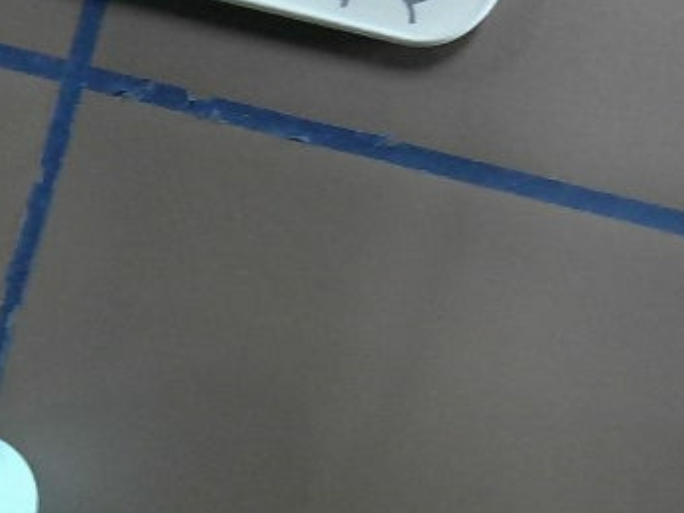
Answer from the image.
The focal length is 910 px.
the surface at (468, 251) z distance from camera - 371mm
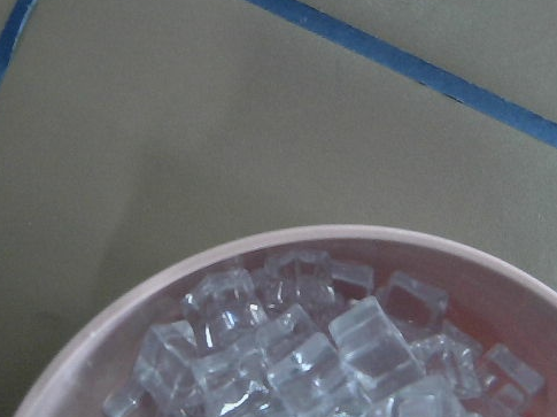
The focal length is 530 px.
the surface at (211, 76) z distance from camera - 237mm
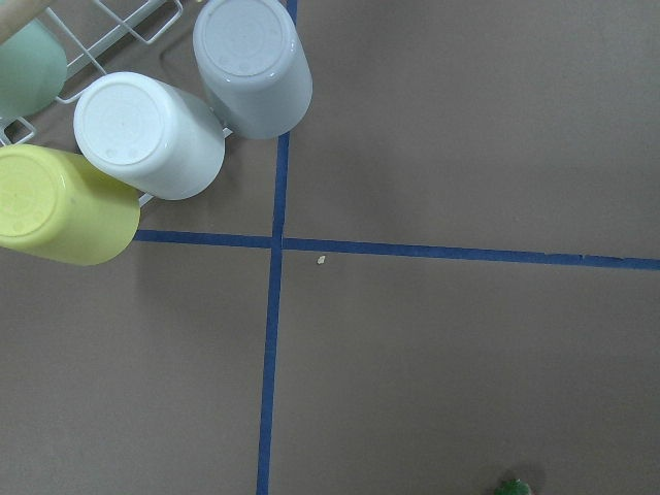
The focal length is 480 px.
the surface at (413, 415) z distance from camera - 407mm
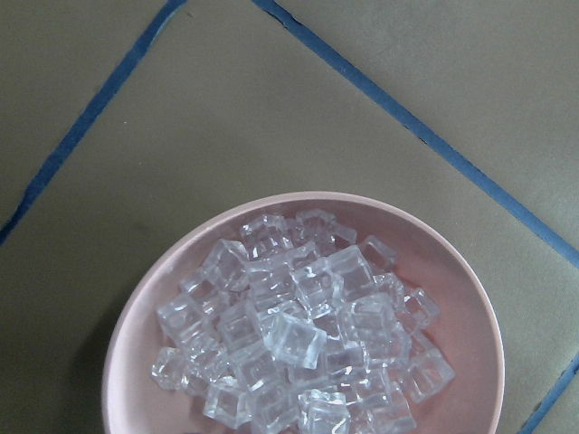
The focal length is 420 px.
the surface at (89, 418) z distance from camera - 294mm
